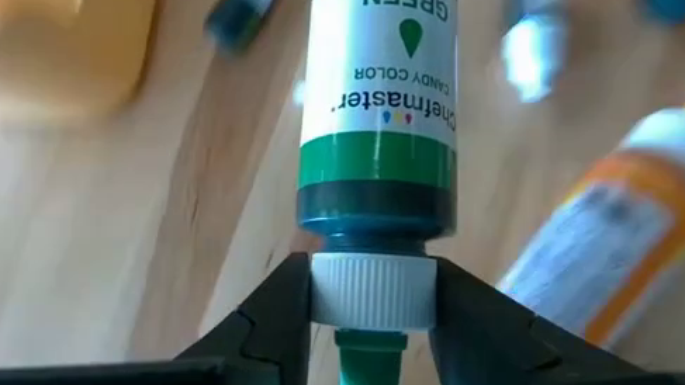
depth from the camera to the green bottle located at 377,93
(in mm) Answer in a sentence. It's about 94 millimeters away.
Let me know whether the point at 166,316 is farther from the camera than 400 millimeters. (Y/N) N
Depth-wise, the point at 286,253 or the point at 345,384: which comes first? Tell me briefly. Should be the point at 345,384.
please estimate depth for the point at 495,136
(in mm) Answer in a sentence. I'd say 173 millimeters.
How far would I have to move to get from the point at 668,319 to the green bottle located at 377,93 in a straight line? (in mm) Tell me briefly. Approximately 128 millimeters.
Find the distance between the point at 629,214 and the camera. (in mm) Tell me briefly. Around 125 millimeters.
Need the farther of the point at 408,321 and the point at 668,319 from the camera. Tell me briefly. Probably the point at 668,319.
